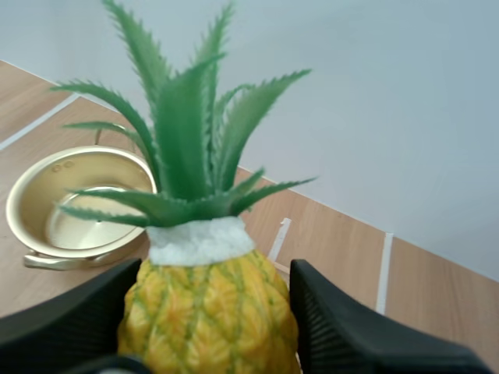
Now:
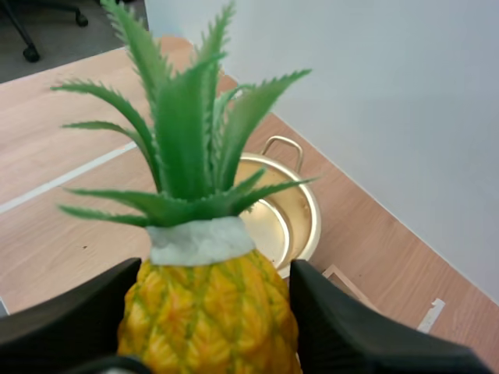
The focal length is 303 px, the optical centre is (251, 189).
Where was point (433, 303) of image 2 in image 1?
[281, 222]
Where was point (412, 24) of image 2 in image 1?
[174, 0]
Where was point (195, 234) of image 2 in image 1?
moved
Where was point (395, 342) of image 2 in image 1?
on the gripper
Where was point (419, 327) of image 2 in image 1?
[273, 244]
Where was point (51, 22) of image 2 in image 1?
out of view
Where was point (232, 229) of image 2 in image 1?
moved
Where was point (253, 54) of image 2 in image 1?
[68, 56]
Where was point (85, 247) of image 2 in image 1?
out of view
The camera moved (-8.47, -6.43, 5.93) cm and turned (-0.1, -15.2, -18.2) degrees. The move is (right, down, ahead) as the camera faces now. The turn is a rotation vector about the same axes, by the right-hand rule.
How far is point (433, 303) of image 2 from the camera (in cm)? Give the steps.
In image 1: (281, 222)
Lens distortion: small
Without the rotation = (281, 222) rotated by (0.1, 15.2, 18.2) degrees = (352, 245)
Parallax in x = 352 - 433 = -81 px
Pixels from centre = 352 - 251 = 101 px
Depth = (focal length * move right - pixels from centre * move ahead) / parallax = (303 * (-8.47) - 101 * 5.93) / (-81) = (-2566.41 - 598.93) / (-81) = -3165.34 / (-81) = 39.1 cm
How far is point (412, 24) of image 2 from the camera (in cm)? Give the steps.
In image 1: (174, 0)
Lens distortion: small
Without the rotation = (174, 0) rotated by (0.1, 15.2, 18.2) degrees = (317, -2)
Parallax in x = 317 - 412 = -95 px
Pixels from centre = 317 - 251 = 66 px
Depth = (focal length * move right - pixels from centre * move ahead) / parallax = (303 * (-8.47) - 66 * 5.93) / (-95) = (-2566.41 - 391.38) / (-95) = -2957.79 / (-95) = 31.1 cm
